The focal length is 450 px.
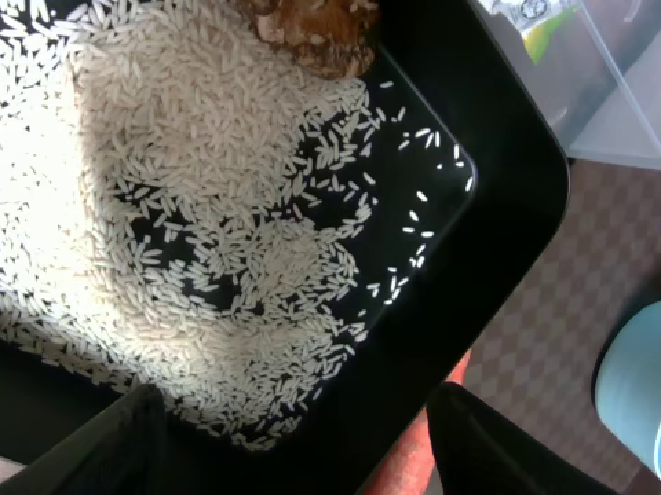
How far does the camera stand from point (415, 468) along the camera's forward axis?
0.706 feet

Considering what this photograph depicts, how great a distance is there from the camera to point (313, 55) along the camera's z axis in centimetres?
14.3

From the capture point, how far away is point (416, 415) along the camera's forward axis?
0.584 feet

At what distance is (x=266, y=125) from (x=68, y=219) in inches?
2.90

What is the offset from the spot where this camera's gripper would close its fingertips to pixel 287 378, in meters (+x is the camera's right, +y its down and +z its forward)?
(-0.011, 0.024, 0.100)

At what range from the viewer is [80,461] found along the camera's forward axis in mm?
59

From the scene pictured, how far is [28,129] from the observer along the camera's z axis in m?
0.127

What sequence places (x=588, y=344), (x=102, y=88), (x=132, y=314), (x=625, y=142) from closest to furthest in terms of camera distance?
1. (x=102, y=88)
2. (x=132, y=314)
3. (x=625, y=142)
4. (x=588, y=344)

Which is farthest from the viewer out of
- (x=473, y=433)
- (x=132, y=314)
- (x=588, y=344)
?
(x=588, y=344)

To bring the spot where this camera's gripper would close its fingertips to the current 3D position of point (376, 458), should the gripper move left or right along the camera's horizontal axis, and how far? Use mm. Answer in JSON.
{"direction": "right", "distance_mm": 26}

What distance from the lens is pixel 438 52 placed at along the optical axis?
163 millimetres

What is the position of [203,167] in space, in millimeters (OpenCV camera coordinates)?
(-44, -28, 153)

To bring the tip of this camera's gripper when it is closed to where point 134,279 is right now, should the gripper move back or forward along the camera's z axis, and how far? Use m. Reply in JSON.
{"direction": "forward", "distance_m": 0.058}

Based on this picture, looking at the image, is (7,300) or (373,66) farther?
(373,66)

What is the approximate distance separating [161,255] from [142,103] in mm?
51

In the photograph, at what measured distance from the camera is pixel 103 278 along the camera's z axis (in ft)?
0.485

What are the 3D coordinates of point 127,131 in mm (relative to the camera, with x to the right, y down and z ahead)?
(-65, -37, 139)

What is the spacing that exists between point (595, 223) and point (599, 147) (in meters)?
0.065

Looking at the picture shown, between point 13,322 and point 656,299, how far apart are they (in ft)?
1.183

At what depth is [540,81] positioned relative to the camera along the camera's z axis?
21.3 cm

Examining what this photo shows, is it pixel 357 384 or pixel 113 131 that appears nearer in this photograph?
pixel 113 131

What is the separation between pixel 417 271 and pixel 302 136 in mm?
85

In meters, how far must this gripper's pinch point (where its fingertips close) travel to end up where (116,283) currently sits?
0.089

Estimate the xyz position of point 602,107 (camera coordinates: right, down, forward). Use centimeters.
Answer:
(13.0, -6.7, 22.3)

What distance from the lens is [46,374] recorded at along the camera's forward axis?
0.477ft

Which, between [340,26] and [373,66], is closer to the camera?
[340,26]

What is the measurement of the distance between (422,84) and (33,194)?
0.146 m
